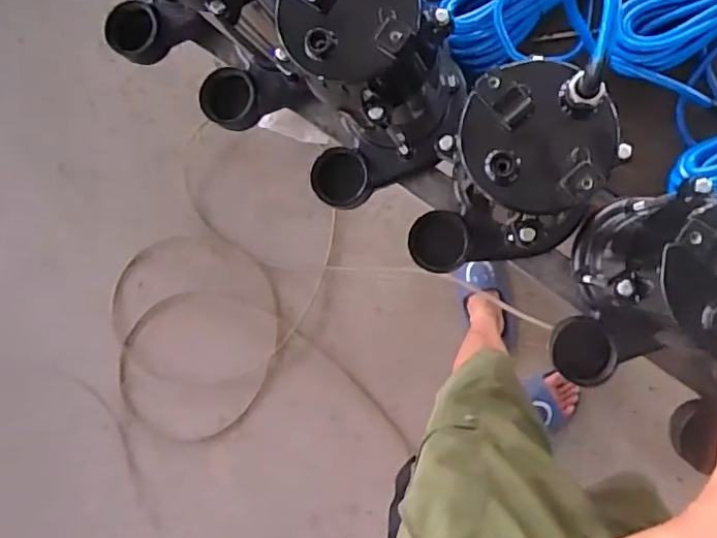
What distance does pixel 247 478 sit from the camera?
4.802 feet

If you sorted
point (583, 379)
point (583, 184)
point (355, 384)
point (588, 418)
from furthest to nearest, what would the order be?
1. point (355, 384)
2. point (588, 418)
3. point (583, 379)
4. point (583, 184)

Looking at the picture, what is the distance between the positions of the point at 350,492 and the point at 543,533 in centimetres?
92.5

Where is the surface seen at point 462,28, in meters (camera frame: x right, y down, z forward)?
(0.091, -0.212, 0.495)

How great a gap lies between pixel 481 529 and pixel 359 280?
0.920 metres

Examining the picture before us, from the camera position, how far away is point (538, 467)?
0.592 m

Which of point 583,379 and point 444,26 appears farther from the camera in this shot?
point 583,379

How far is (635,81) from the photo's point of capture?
1.587ft

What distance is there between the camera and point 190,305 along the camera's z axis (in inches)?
58.28

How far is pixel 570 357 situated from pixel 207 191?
1085mm

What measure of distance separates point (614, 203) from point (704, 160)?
0.080 m

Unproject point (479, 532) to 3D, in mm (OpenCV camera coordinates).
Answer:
(105, 222, 525)

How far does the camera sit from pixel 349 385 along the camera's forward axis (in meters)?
1.423

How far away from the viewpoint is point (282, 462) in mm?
1445

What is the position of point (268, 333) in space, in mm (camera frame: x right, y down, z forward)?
(-219, 152, 1518)

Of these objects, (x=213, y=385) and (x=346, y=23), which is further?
(x=213, y=385)

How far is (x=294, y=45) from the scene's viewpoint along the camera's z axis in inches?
13.45

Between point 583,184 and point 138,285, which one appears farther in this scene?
point 138,285

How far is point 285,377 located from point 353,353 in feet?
0.545

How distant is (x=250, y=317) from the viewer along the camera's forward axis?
5.015ft

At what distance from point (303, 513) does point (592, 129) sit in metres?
1.325

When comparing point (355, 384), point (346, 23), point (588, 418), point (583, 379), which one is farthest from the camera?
point (355, 384)

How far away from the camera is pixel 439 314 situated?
1404 mm
